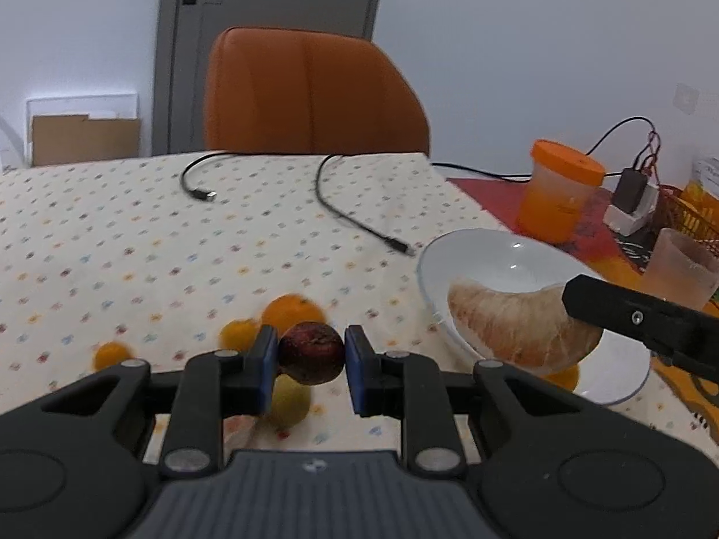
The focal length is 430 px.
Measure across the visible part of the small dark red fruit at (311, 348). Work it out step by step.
Real span ≈ 2.1 cm
Edges: (311, 322), (311, 384)
Apparent span = 384 − 322 = 62 px
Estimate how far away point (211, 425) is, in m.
0.070
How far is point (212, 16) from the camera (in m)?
1.439
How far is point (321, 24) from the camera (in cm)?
160.2
